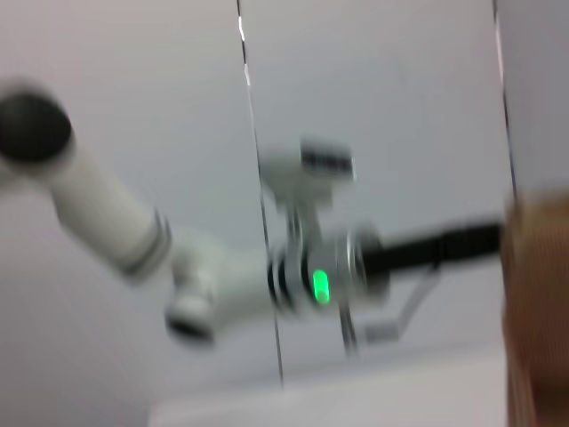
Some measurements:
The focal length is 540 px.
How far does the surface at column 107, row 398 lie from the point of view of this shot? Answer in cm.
Roughly 76.4 centimeters.

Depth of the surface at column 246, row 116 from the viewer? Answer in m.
I'd say 0.798 meters.

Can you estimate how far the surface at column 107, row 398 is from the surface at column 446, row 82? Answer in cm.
About 68.8 centimeters, straight-line.

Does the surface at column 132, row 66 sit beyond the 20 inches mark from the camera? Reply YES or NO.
YES

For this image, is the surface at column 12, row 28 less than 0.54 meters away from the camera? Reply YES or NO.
NO

